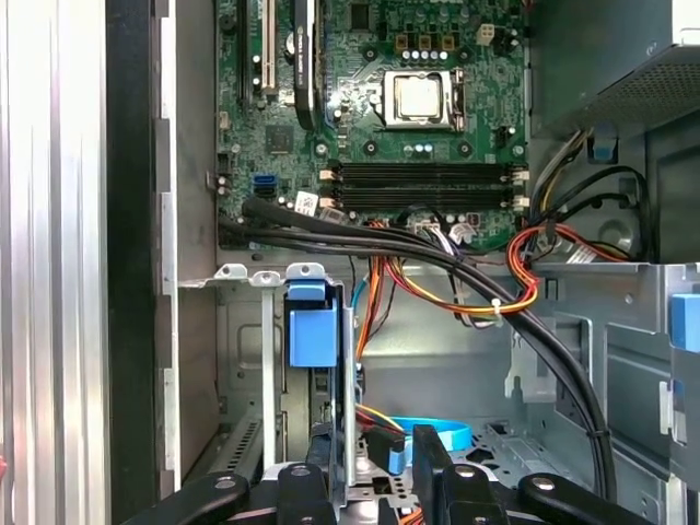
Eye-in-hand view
What's the 3D distance the spot at x=124, y=492 to the spot at x=366, y=356? Answer in inches. 8.3
which is deeper the spot at x=596, y=152 or the spot at x=149, y=209 spot at x=596, y=152
What's the camera depth reading for the spot at x=366, y=356? Answer in inches. 14.1
Find the depth of the spot at x=199, y=358. Answer in inches. 11.7
Give me the range from the camera to the spot at x=156, y=34. Answer in inches. 7.2
I want to know how far the spot at x=124, y=492 is from the camera. Answer in inches. 7.0
depth from camera for the spot at x=598, y=410
Answer in inches. 9.0
